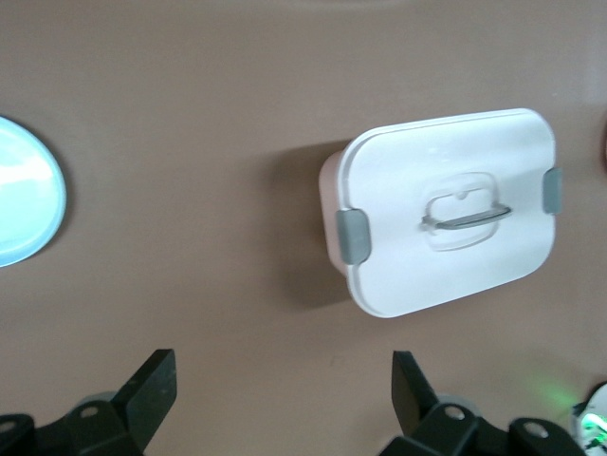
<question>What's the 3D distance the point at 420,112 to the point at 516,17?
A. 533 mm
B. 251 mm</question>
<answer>B</answer>
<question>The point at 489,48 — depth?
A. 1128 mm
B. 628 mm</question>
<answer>B</answer>
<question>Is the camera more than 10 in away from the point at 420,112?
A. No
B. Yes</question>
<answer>B</answer>
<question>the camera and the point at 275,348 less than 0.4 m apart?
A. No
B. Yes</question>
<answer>A</answer>
